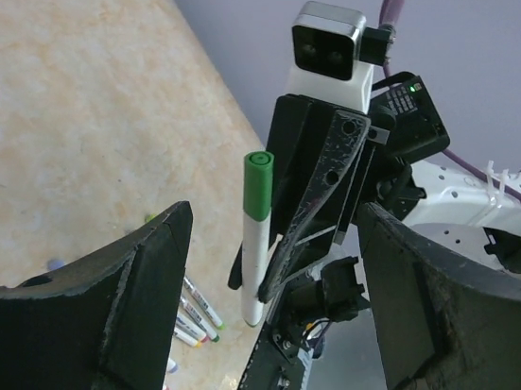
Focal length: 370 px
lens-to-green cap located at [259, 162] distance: 15 cm
